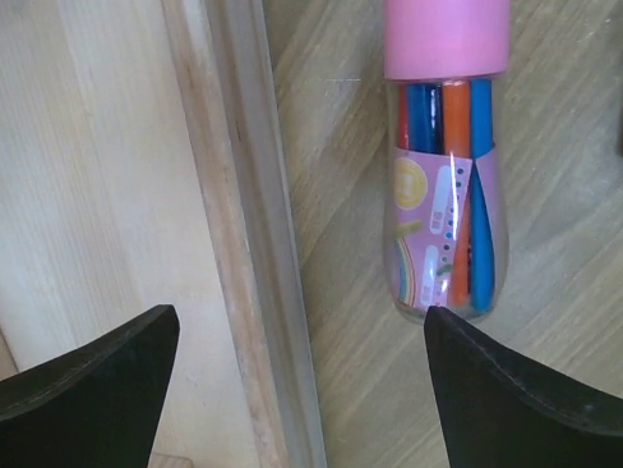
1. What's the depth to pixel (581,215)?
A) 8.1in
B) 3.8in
A
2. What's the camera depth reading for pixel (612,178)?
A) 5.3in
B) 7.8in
B
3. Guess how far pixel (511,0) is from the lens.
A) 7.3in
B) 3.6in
A
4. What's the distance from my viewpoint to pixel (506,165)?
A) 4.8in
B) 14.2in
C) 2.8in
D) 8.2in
D
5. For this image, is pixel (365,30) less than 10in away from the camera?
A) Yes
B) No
A
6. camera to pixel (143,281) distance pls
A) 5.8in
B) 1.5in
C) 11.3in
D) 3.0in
C
